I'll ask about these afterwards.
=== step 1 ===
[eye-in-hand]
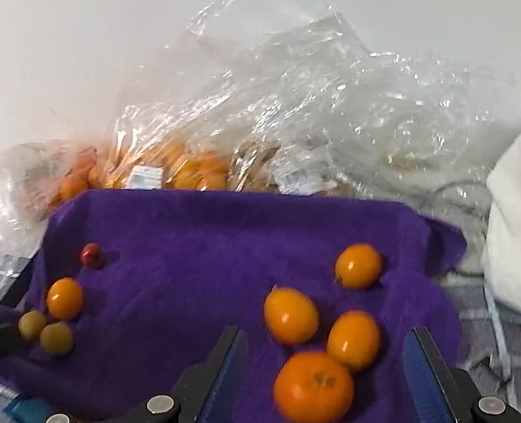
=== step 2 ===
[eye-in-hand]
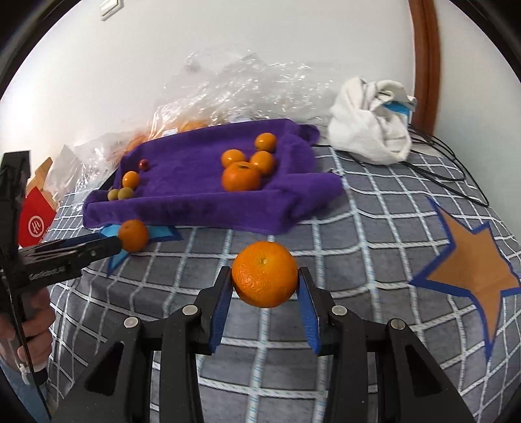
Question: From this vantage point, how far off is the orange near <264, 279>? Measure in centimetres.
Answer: 10 cm

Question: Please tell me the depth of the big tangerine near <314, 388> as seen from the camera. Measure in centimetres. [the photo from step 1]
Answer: 16 cm

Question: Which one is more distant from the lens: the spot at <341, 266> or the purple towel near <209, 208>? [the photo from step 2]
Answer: The purple towel near <209, 208>

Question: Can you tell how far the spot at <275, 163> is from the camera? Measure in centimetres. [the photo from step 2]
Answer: 25 cm

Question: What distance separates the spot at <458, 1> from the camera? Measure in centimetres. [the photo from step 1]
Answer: 30 cm

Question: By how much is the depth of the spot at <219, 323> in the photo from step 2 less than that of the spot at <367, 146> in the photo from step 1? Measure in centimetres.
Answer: 27 cm

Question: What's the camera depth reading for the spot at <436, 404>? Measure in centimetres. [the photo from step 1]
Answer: 7 cm

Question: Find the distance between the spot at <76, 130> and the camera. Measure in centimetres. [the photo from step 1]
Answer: 51 cm

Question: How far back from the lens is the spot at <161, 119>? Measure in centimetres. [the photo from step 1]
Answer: 41 cm

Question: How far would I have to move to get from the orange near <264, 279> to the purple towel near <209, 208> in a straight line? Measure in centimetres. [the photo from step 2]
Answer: 12 cm

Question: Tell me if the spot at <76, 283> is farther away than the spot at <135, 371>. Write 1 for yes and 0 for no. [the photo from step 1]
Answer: 1

